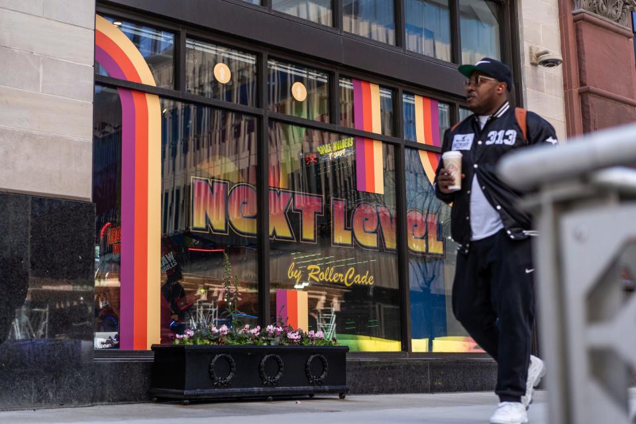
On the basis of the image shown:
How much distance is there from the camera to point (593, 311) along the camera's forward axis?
3.99 feet

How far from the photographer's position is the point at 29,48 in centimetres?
648

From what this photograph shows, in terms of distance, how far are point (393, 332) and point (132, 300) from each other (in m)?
3.17

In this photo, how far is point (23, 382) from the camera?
592cm

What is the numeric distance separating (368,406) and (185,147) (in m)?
2.87

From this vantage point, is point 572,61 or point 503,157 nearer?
point 503,157

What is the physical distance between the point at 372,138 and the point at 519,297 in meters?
5.06

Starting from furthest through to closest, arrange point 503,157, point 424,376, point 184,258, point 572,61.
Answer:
point 572,61 > point 424,376 > point 184,258 > point 503,157

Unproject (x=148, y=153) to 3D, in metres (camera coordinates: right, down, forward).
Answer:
(-1.48, -0.51, 7.30)

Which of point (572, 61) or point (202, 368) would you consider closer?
point (202, 368)

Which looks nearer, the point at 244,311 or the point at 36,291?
the point at 36,291

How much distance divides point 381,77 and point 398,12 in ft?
3.09

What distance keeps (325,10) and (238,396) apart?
14.7ft

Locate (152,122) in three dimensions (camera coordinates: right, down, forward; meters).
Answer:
(-1.47, -0.79, 7.38)

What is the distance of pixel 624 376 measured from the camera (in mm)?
1167

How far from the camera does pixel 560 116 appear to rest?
11.1m

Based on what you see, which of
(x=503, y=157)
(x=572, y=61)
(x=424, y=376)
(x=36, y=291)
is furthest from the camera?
(x=572, y=61)

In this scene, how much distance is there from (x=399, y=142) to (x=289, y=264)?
2.09 metres

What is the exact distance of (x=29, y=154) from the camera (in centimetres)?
632

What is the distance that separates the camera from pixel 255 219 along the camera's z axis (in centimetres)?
804

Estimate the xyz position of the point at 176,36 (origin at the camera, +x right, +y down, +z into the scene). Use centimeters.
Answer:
(-131, -162, 773)

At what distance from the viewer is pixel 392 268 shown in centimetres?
919

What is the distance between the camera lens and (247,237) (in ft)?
26.1
